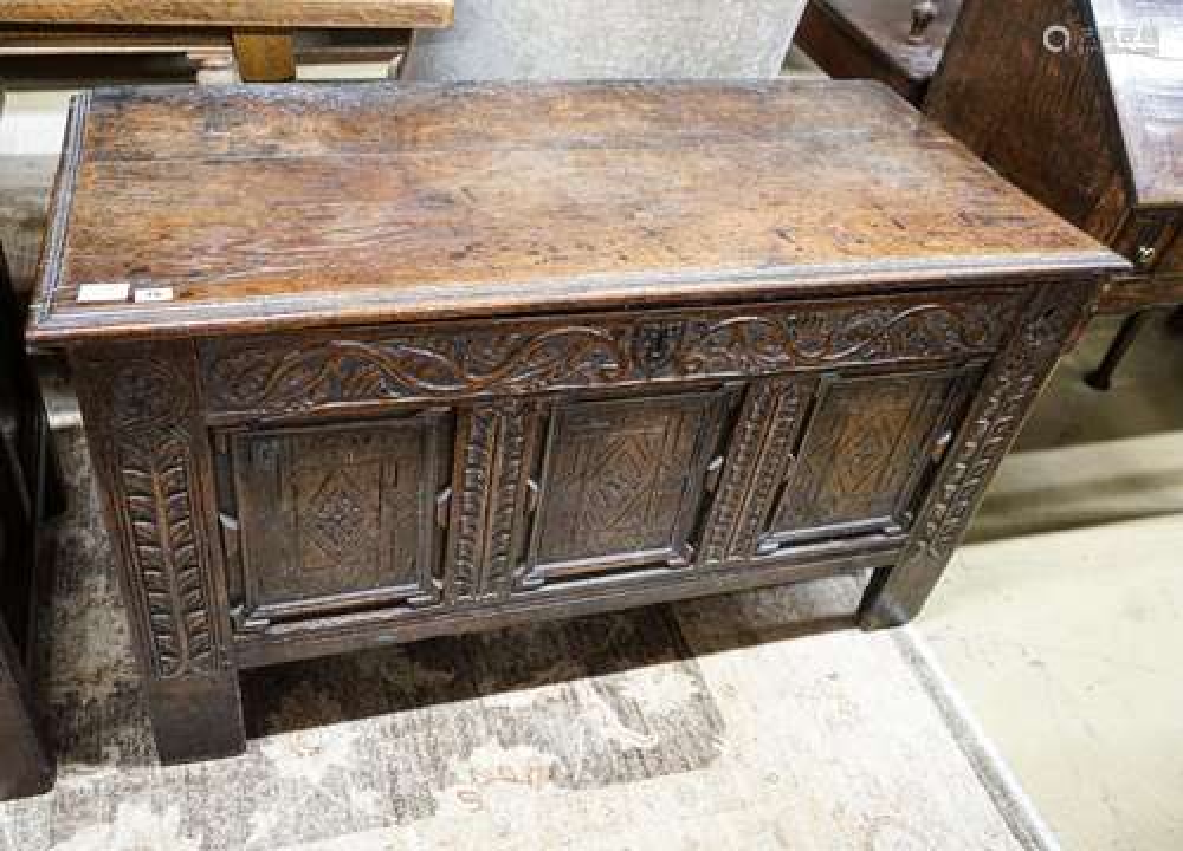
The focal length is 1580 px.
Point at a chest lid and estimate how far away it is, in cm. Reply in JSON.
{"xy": [512, 204], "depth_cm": 167.8}
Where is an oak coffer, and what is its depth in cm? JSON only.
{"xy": [531, 358], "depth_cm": 161.4}
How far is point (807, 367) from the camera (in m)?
1.745
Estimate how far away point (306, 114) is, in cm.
177.3
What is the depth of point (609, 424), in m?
1.737
